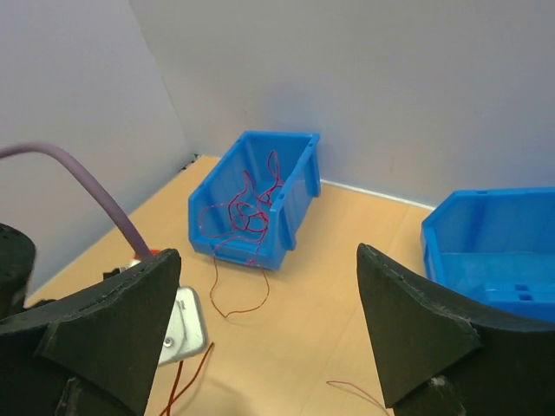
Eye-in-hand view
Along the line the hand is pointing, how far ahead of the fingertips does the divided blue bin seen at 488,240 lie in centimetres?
18.3
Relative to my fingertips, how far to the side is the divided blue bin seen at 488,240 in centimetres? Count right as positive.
+29.1
